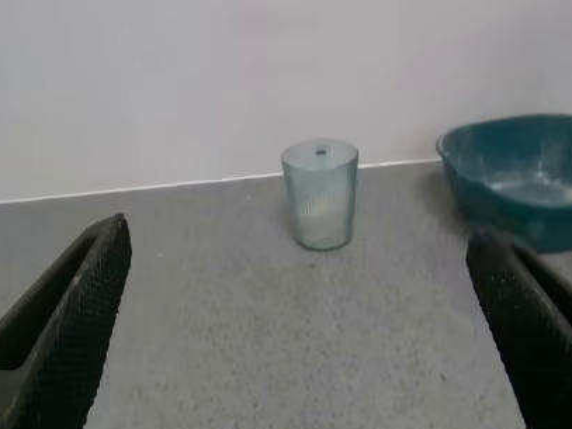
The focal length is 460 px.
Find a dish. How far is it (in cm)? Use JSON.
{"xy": [562, 176], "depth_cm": 56.7}
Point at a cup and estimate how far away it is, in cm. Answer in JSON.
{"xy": [319, 194], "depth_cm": 48.6}
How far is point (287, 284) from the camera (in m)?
0.492
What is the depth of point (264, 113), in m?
0.660
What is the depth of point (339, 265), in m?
0.508
